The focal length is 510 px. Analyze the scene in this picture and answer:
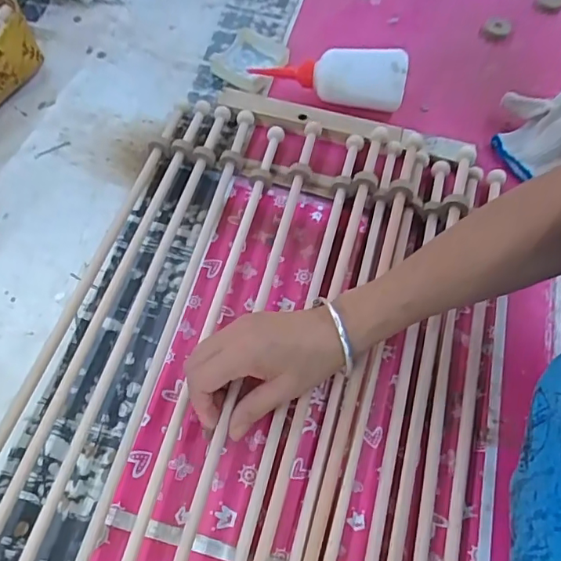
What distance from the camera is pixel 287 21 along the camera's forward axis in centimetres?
71.9

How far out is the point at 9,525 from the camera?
1.239 feet

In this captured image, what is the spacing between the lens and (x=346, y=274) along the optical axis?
517mm

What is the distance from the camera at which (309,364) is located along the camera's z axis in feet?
1.26

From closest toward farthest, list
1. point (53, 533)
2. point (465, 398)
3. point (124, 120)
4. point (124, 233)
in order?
point (53, 533)
point (465, 398)
point (124, 233)
point (124, 120)

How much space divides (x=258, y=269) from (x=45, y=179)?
0.26 m

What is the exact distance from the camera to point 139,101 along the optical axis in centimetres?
61.4

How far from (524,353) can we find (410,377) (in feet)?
0.37

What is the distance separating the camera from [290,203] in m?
0.55

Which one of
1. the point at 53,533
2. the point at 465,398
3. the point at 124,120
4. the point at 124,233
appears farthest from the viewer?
the point at 124,120

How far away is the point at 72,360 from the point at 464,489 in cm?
35.5

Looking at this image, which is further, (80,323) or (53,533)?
(80,323)

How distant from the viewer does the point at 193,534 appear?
1.253ft

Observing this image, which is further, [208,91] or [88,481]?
[208,91]

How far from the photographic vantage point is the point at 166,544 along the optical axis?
0.38 meters

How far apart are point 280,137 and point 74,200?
23.3 centimetres

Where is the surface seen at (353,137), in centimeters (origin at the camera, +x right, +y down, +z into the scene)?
(7.9, -15.4, 58.4)

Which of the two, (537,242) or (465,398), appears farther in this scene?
(465,398)

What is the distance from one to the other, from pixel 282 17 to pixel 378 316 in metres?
0.50

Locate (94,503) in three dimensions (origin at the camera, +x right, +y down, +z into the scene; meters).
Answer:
(-0.150, 0.179, 0.392)

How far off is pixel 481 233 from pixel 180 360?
27.1cm

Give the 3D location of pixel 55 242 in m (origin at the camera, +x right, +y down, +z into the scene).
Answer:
(-0.230, -0.038, 0.521)

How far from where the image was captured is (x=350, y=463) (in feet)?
1.37
